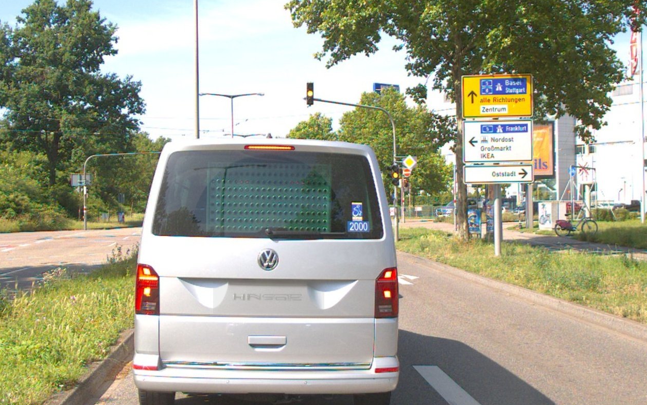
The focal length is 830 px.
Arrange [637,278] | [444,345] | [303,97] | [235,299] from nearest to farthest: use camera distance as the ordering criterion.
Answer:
[235,299], [444,345], [637,278], [303,97]

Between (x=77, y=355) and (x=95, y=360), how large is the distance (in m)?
0.20

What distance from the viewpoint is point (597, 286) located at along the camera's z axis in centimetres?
1402

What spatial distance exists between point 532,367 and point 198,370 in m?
3.97

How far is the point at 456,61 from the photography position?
27.3m

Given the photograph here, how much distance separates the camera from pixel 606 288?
47.7ft

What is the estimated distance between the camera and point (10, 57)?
7618 centimetres

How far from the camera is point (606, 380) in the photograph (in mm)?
7692

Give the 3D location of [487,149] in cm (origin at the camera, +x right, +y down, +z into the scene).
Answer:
(462, -143, 2369)

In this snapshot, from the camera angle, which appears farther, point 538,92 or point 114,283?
point 538,92

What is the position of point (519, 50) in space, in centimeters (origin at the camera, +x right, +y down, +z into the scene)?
(601, -446, 2594)

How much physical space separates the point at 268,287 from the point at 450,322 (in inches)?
251

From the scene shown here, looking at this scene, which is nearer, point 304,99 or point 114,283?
point 114,283

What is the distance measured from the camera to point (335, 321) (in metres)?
5.39

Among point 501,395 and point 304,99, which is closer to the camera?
point 501,395

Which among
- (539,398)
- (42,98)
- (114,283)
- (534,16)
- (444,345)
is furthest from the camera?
(42,98)

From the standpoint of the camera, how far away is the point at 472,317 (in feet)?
39.1

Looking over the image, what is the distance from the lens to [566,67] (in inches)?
959

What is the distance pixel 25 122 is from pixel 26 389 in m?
72.3

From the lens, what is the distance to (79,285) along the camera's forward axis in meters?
12.2

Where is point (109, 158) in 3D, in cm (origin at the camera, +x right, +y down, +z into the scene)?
(-1969, -387, 7585)

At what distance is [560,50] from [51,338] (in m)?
20.4

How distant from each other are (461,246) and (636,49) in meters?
18.3
